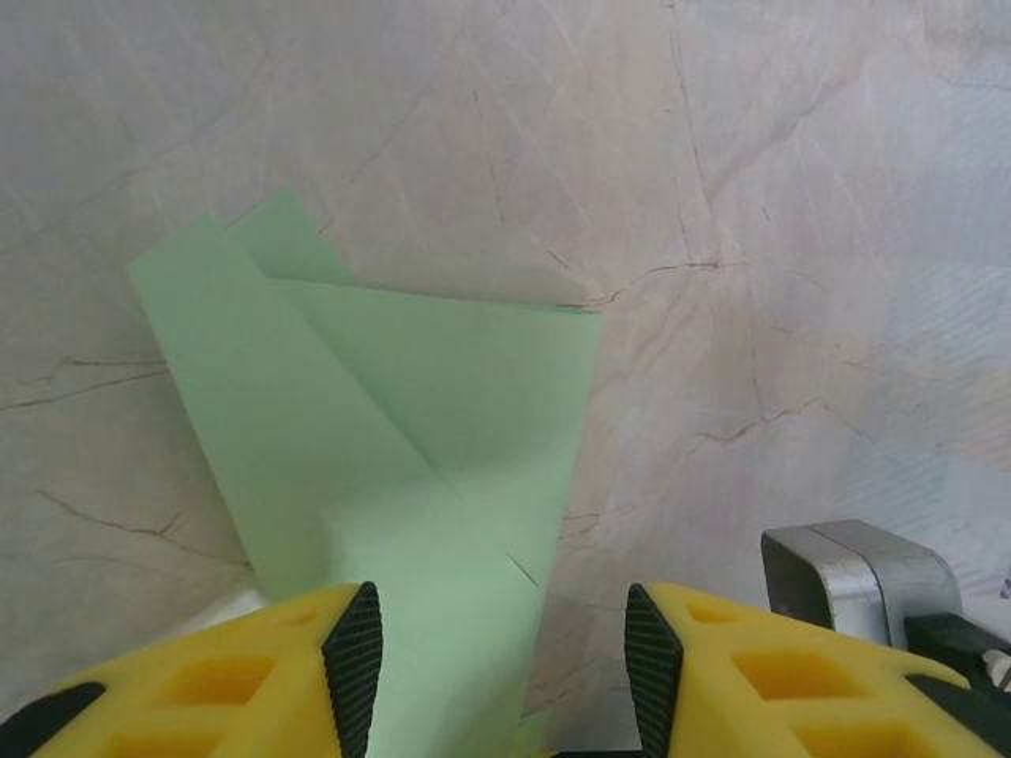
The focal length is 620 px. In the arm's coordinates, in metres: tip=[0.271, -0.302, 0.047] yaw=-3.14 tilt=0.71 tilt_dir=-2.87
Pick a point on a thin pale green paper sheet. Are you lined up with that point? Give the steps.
Thin pale green paper sheet: pixel (384, 509)
Where the gripper would land if lowered straight down: (407, 544)
Gap right in the picture ≈ -0.004 m
Gap up in the picture ≈ 0.008 m
Picture right, in the arm's axes = (cos(yaw), sin(yaw)) = (cos(-3.14), sin(-3.14)) = (-1.000, -0.002)
Picture up, in the arm's axes = (-sin(yaw), cos(yaw)) = (0.002, -1.000)
Move = gap right × picture right + gap up × picture up = -0.004 × (-1.000, -0.002) + 0.008 × (0.002, -1.000) = (0.004, -0.008) m
Target = tip + move = (0.271, -0.302) + (0.004, -0.008) = (0.275, -0.310) m
Length of the move = √(0.004² + (-0.008)²) = 0.009 m
Lined up (within 0.02 m)? 0.009 < 0.02, so yes
